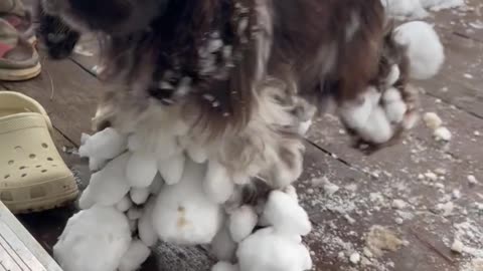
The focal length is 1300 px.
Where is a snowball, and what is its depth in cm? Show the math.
Position in the image: (186, 210)
Opposite edges: (183, 244), (191, 161)
Size in the image = √((191 - 183)² + (244 - 161)²) = 83 px
Real size ≈ 11.1 cm
Distance = focal length · real size / size in the image = 1300 · 11.1 / 83 = 173.9 cm
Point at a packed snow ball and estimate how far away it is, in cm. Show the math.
Position in the image: (421, 48)
Opposite edges: (410, 22), (432, 76)
Size in the image = √((432 - 410)² + (76 - 22)²) = 58 px
Real size ≈ 8.9 cm
Distance = focal length · real size / size in the image = 1300 · 8.9 / 58 = 199.5 cm
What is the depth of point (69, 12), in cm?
157.9
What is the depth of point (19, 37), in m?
2.335
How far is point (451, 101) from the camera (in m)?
2.302
